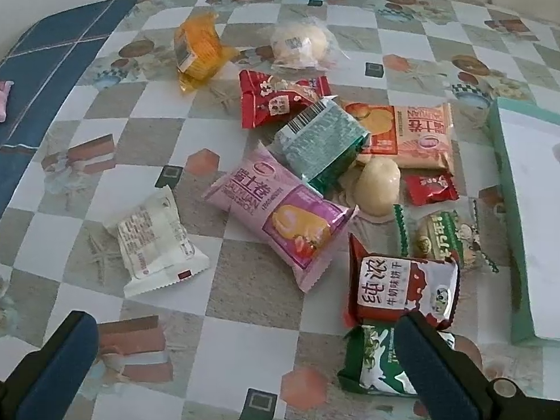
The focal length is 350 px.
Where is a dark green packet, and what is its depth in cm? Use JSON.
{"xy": [323, 139], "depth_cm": 25.5}
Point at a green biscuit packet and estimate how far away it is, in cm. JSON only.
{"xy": [370, 363], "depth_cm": 18.5}
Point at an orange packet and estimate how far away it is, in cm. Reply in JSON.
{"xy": [410, 135], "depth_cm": 25.8}
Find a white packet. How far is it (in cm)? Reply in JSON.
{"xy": [156, 244], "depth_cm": 25.2}
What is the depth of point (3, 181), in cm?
34.2
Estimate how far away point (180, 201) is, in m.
0.293
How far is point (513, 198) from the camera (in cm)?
22.1
